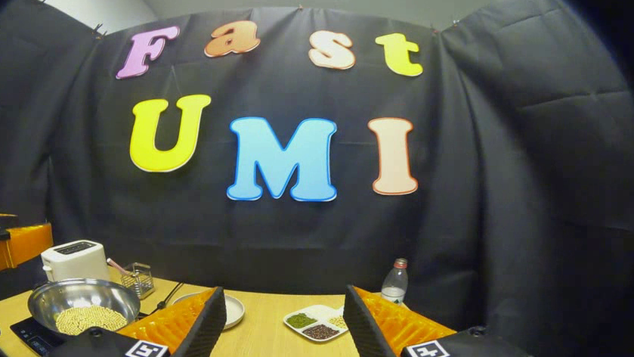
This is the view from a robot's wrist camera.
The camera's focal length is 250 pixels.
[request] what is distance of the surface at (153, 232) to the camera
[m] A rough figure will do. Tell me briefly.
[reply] The z-distance from the camera to the surface at (153, 232) is 0.72 meters.
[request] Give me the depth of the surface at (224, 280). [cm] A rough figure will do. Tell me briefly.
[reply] The camera is separated from the surface at (224, 280) by 74 centimeters.
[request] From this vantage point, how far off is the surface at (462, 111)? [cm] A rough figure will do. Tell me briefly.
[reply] The surface at (462, 111) has a depth from the camera of 85 centimeters.
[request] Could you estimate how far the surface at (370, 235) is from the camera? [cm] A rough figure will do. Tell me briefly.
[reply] The distance from the camera to the surface at (370, 235) is 80 centimeters.
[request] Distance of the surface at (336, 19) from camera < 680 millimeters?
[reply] No
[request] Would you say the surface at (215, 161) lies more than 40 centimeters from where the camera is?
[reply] Yes
